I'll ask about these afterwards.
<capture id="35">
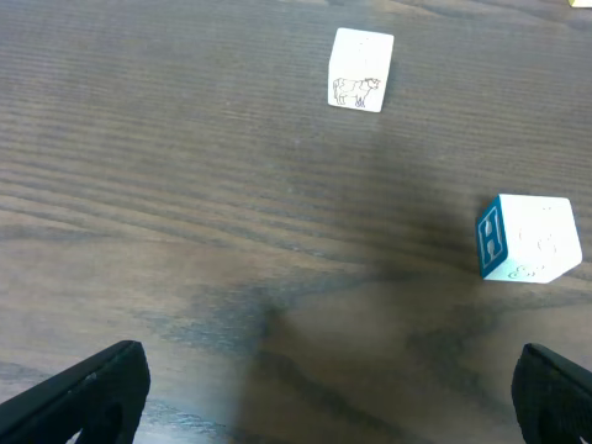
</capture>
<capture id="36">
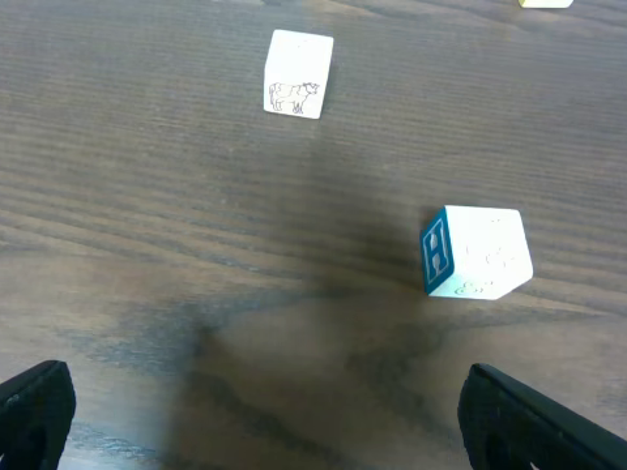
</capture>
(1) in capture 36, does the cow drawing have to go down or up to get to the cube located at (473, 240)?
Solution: Down.
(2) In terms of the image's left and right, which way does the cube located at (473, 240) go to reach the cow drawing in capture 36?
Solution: Left.
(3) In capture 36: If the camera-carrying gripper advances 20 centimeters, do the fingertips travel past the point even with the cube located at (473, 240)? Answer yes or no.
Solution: Yes.
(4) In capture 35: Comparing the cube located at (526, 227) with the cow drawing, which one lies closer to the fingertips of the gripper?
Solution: The cube.
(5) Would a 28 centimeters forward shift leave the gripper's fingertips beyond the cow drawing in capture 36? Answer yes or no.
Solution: Yes.
